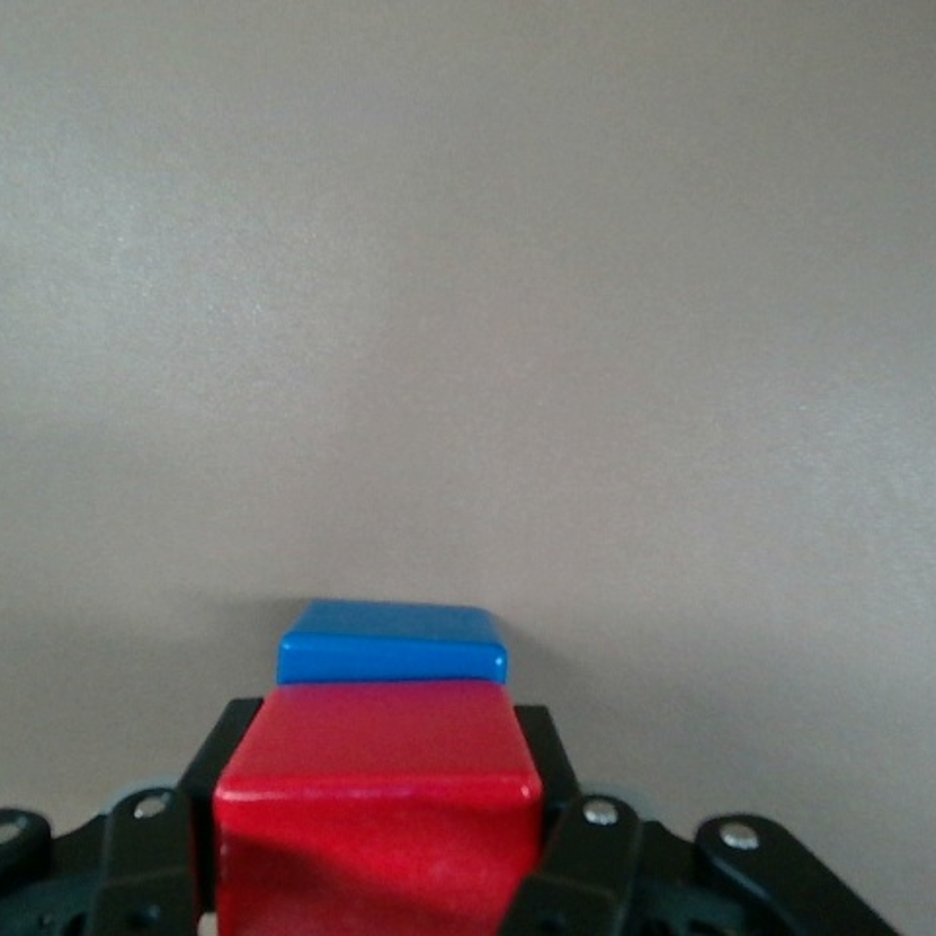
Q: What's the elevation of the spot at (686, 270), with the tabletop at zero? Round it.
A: Around 0 inches
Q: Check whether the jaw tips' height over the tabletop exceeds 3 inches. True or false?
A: False
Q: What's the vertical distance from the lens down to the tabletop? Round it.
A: Around 8 inches
